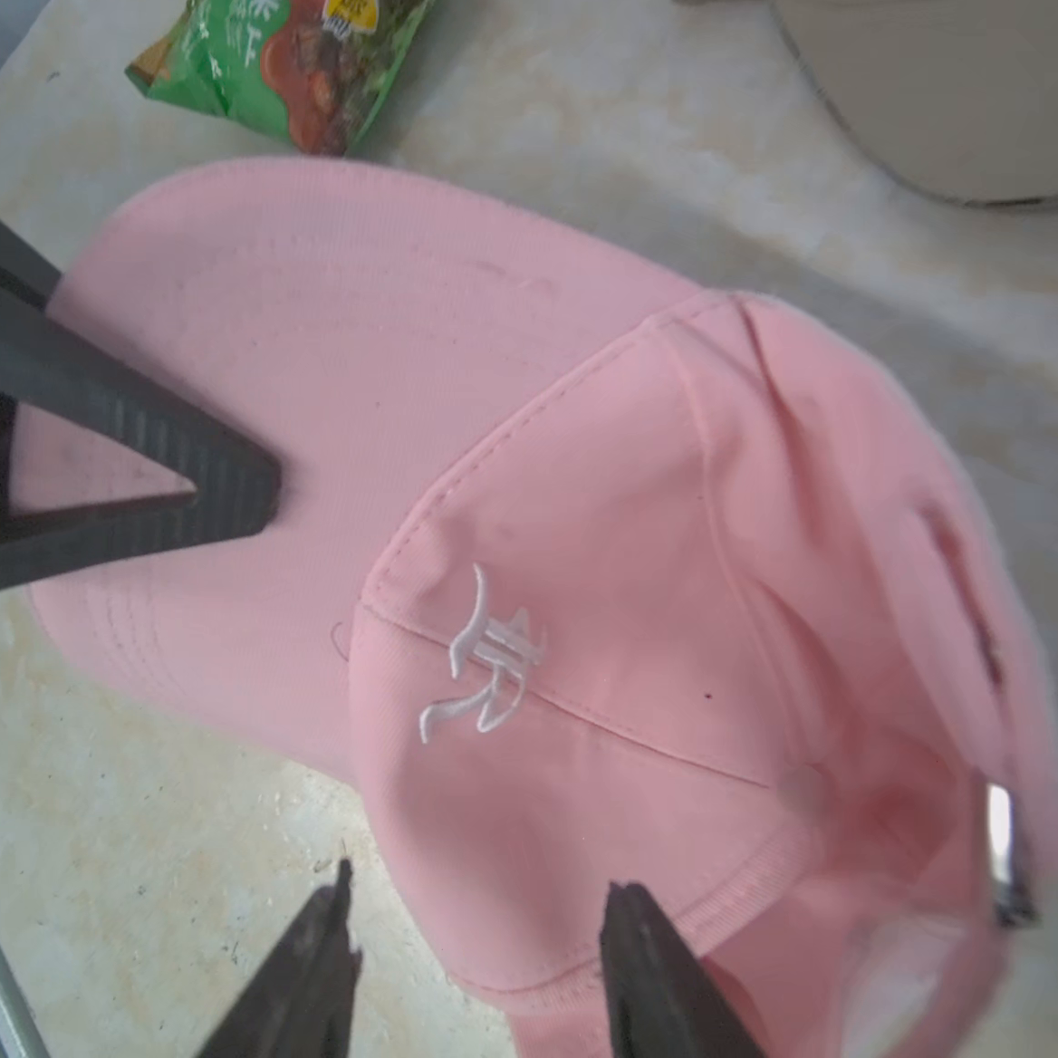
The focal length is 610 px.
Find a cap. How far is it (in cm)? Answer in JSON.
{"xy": [617, 602], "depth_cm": 16.3}
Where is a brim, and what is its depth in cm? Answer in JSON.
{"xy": [1046, 86], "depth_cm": 18.2}
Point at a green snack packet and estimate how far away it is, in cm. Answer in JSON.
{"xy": [285, 48], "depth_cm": 26.0}
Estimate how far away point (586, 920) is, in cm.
16.3
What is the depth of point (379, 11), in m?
0.260
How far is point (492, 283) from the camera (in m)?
0.127
